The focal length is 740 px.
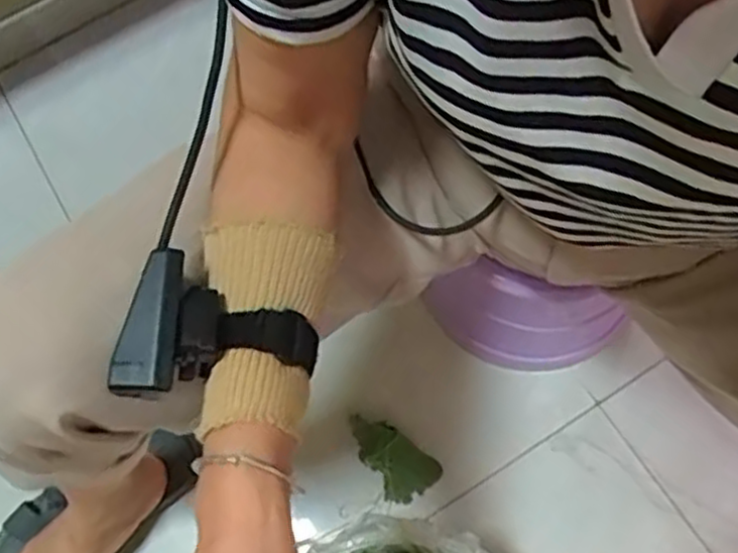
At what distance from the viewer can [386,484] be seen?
2.468 ft

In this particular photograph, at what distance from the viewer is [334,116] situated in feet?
1.318

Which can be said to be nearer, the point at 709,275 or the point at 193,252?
the point at 193,252

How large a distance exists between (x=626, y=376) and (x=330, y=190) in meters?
0.500

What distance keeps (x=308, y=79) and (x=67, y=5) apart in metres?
0.632

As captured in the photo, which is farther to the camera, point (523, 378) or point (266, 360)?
point (523, 378)

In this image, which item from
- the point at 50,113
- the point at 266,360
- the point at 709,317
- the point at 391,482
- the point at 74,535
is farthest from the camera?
the point at 50,113

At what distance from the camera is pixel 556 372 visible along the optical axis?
31.16 inches

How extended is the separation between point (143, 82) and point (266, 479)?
76.0 centimetres

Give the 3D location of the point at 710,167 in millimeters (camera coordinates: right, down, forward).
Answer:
(138, -44, 300)

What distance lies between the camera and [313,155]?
0.399 metres

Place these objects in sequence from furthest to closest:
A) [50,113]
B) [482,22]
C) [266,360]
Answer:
[50,113] > [266,360] > [482,22]

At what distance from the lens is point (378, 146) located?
491 millimetres

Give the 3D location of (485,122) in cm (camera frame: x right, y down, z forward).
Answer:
(5.0, -6.6, 31.7)

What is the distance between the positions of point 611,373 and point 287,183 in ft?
1.701

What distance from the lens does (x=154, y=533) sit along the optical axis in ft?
2.469

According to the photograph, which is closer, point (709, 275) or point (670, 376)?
point (709, 275)

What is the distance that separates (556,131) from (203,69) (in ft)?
2.577

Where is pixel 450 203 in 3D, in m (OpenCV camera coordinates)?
(0.056, -0.051, 0.515)

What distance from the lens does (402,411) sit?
2.586 ft

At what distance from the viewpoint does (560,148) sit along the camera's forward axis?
1.045 feet

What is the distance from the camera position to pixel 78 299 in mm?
367

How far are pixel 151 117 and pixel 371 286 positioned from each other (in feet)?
1.886
